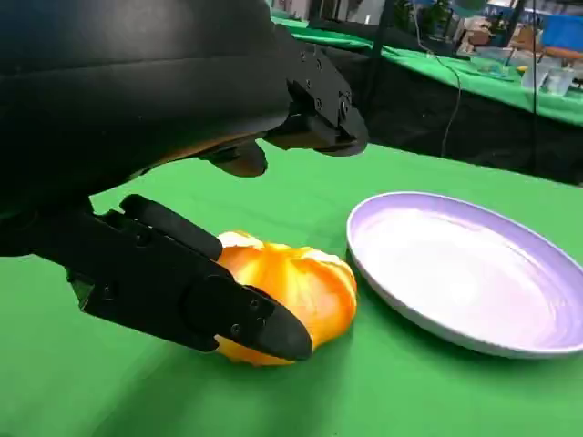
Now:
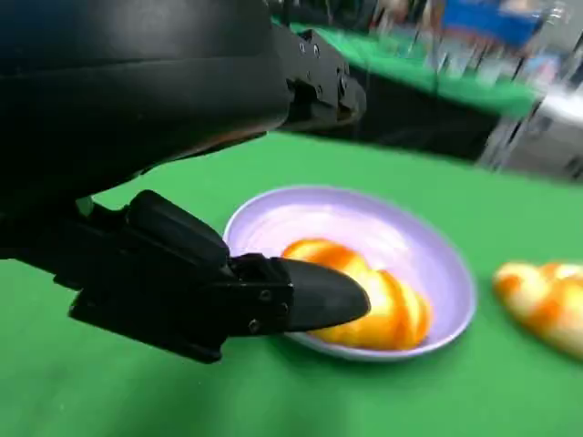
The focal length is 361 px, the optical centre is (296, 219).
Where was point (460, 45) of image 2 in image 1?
[561, 65]
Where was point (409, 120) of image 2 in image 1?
[501, 140]
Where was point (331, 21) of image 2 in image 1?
[420, 42]
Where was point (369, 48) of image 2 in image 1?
[461, 67]
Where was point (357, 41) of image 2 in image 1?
[448, 60]
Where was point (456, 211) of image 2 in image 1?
[571, 230]
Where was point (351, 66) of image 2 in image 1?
[442, 84]
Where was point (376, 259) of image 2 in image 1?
[491, 268]
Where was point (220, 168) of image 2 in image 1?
[326, 173]
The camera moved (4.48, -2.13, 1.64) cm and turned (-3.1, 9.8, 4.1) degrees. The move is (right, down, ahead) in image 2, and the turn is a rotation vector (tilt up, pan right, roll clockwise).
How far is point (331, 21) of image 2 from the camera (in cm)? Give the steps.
Match in image 1: (420, 42)
Lens distortion: small
Corrected for the turn = (420, 42) rotated by (3.1, -9.8, -4.1) degrees = (343, 19)
Shift in x = 343 - 331 = 12 px
Pixels from centre = 343 - 296 = 47 px
Depth = (focal length · move right - pixels from centre · move ahead) / shift = (361 · 4.48 - 47 · 1.64) / 12 = (1617.28 - 77.08) / 12 = 1540.2 / 12 = 128.3 cm
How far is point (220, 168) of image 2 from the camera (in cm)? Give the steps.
Match in image 1: (326, 173)
Lens distortion: small
Corrected for the turn = (326, 173) rotated by (3.1, -9.8, -4.1) degrees = (260, 153)
Shift in x = 260 - 220 = 40 px
Pixels from centre = 260 - 296 = -36 px
Depth = (focal length · move right - pixels from centre · move ahead) / shift = (361 · 4.48 - (-36) · 1.64) / 40 = (1617.28 - (-59.04)) / 40 = 1676.32 / 40 = 41.9 cm
